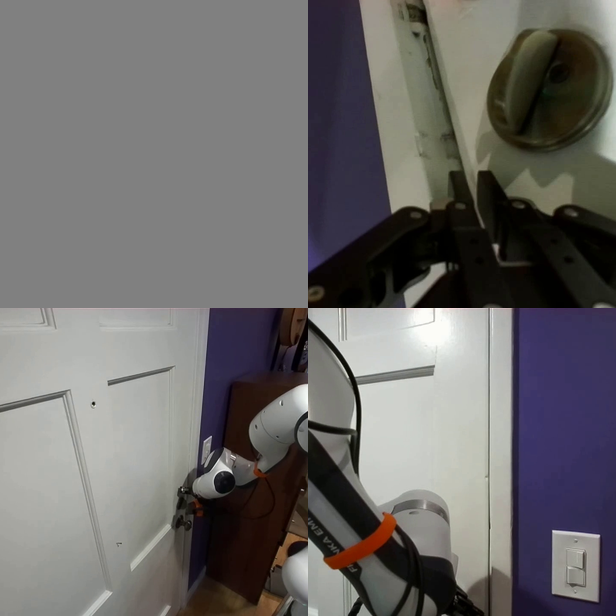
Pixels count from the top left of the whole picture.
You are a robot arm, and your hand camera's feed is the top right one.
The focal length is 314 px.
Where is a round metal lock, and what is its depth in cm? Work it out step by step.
Pixel: (576, 102)
Opposite edges: (524, 148), (578, 31)
Size in pixels = √((578 - 524)² + (148 - 31)²) = 129 px
Actual size ≈ 6.1 cm
Depth = focal length × actual size / size in pixels = 314 × 6.1 / 129 = 14.8 cm
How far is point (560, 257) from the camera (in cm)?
8.9
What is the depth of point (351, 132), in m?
0.301
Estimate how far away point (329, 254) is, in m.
0.298
